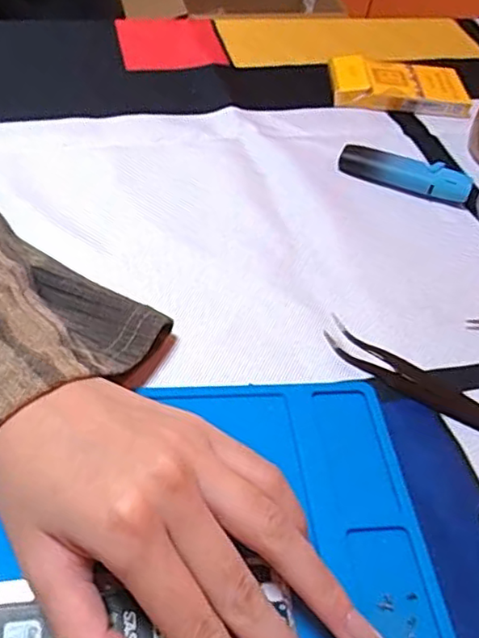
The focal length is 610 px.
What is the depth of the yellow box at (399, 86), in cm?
46.6
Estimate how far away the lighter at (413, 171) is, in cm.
38.9
